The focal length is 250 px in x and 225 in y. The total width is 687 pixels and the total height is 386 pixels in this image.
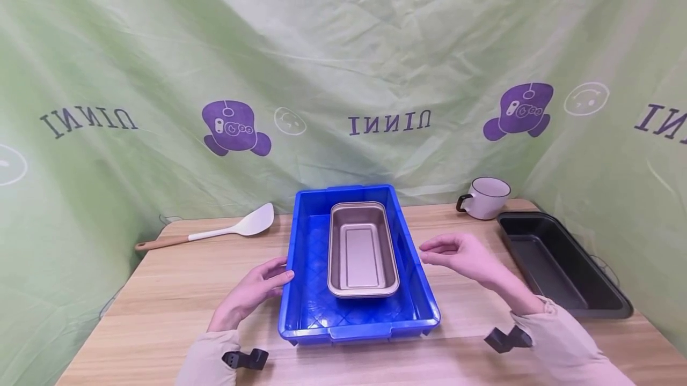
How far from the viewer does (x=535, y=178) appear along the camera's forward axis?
0.65 metres

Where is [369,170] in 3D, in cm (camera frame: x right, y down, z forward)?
(6.0, -6.2, 61.0)

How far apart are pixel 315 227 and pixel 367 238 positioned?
0.467 ft

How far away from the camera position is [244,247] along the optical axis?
608 millimetres

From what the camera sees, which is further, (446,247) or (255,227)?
(255,227)

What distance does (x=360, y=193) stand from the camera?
0.63m

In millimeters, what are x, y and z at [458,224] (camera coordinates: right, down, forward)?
(292, 89, 641)

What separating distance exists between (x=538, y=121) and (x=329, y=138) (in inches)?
18.22

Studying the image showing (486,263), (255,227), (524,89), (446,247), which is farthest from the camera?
(255,227)

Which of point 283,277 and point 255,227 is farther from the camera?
point 255,227

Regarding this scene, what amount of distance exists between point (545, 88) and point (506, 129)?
10.5 cm

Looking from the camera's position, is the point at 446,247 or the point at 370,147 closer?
the point at 446,247

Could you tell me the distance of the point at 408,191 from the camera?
0.66m

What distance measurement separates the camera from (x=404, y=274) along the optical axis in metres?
0.51

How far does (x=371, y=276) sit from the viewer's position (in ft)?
1.68

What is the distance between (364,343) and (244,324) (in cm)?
22.1

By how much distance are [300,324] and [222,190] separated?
402 millimetres

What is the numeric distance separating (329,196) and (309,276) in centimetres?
21.5

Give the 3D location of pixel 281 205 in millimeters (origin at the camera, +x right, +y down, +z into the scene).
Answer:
(-172, 38, 677)

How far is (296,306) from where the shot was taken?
471 millimetres

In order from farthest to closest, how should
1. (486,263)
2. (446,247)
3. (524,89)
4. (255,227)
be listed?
(255,227) > (524,89) > (446,247) > (486,263)

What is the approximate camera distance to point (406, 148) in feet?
1.91

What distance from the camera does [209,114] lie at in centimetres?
49.7
